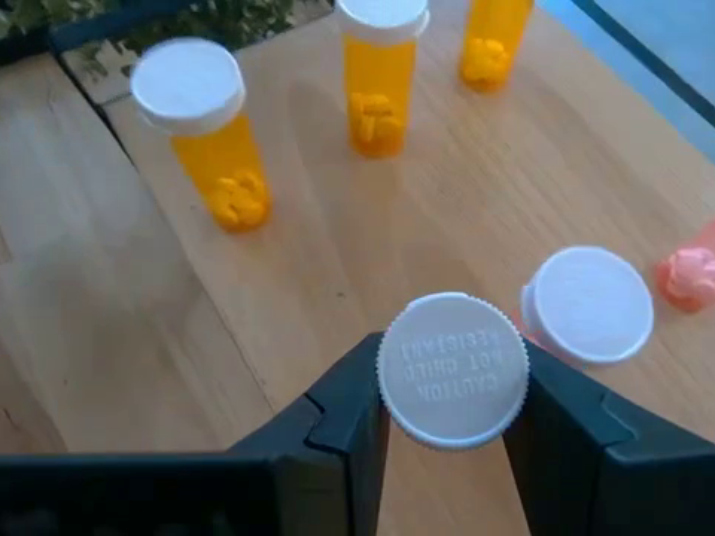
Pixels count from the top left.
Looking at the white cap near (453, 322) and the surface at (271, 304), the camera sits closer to the white cap near (453, 322).
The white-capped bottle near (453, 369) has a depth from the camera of 8.1 centimetres.
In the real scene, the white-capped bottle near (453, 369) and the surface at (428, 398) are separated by 0.6 centimetres, point to point.
